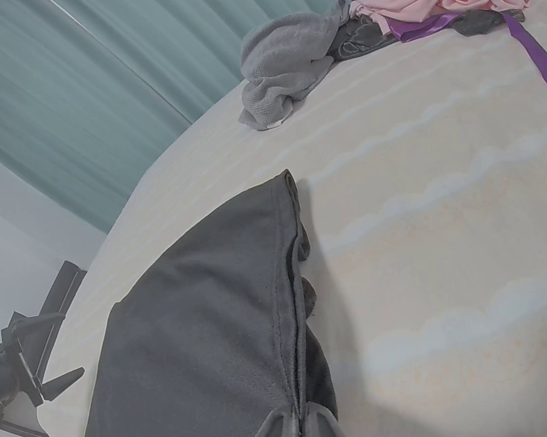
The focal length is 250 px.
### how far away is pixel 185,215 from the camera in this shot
38.6 cm

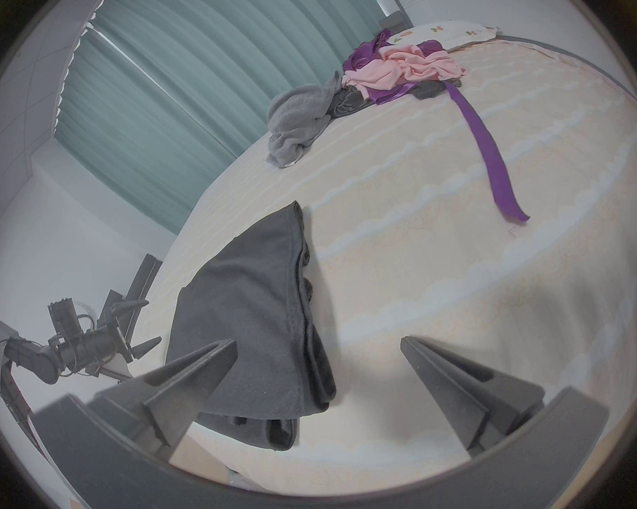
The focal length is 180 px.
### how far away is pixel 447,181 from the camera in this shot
12.5 cm

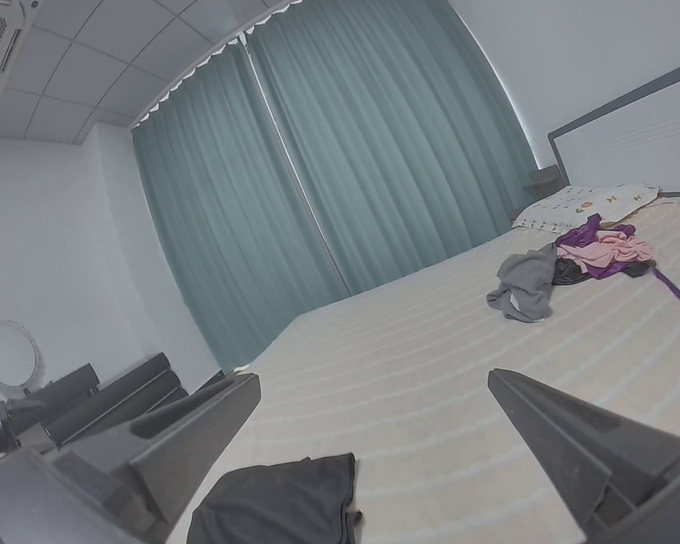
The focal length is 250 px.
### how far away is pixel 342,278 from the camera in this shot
191.2 cm

